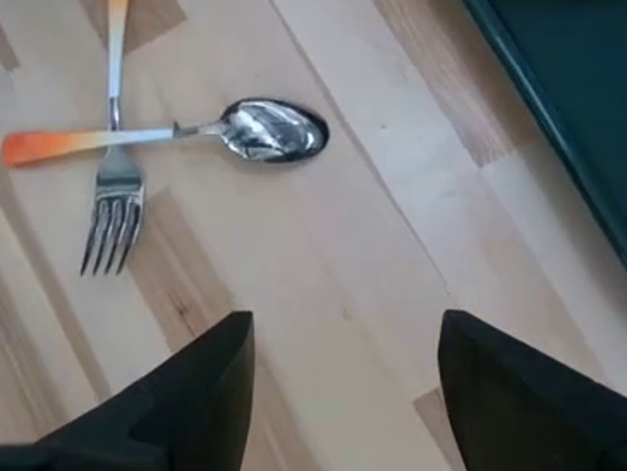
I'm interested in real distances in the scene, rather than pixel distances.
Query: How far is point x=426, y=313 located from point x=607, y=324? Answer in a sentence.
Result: The actual distance between point x=426, y=313 and point x=607, y=324 is close to 8.4cm.
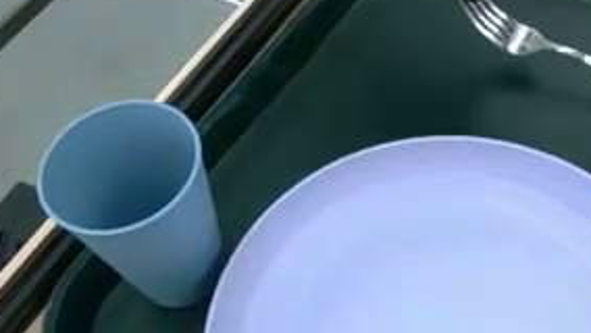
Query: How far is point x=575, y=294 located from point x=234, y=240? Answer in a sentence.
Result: The actual distance between point x=575, y=294 and point x=234, y=240 is close to 20.6cm.
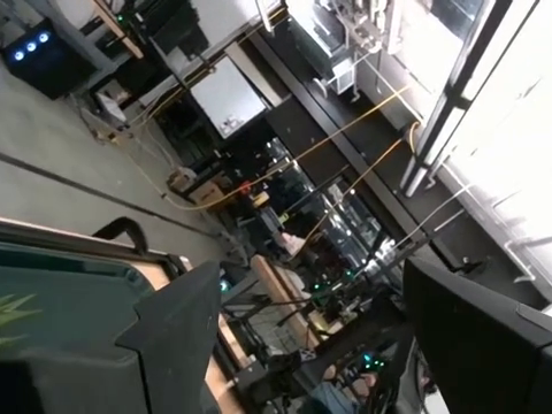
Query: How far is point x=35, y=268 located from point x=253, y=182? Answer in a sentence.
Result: The actual distance between point x=35, y=268 and point x=253, y=182 is close to 435.3cm.
